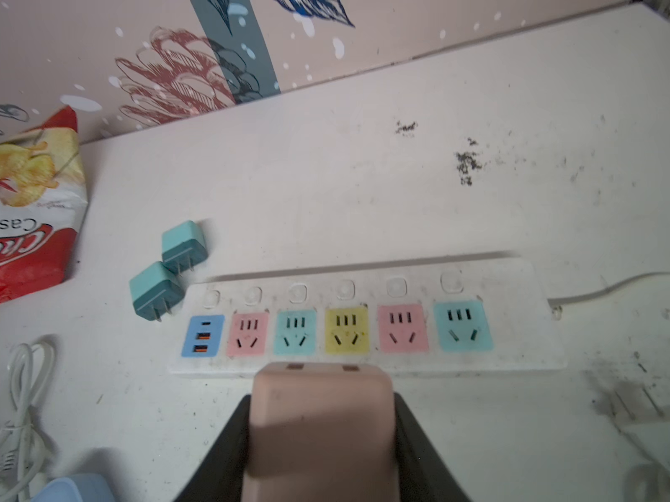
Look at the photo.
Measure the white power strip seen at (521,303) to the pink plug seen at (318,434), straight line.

19.2 cm

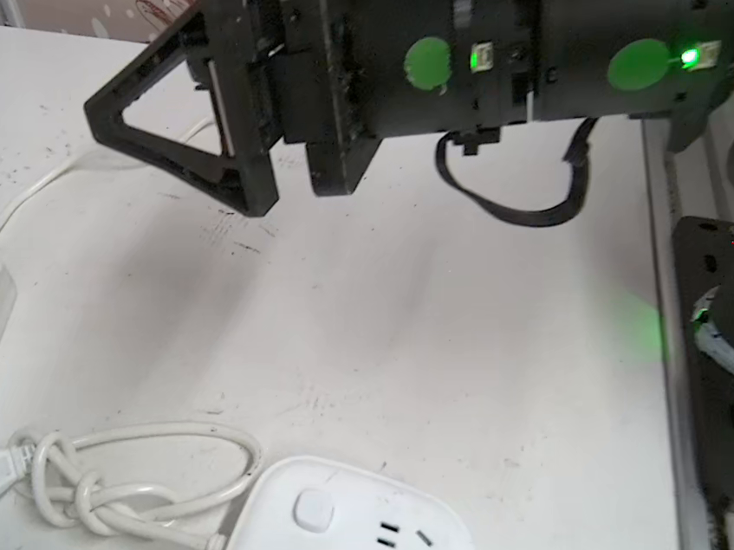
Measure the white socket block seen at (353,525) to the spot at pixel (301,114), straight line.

15.6 cm

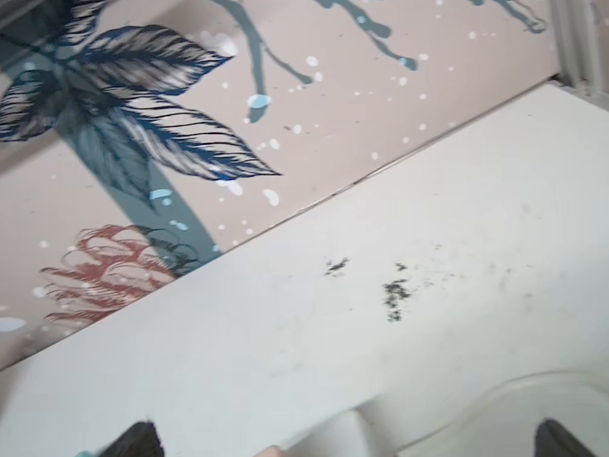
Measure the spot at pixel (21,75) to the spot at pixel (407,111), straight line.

49.3 cm

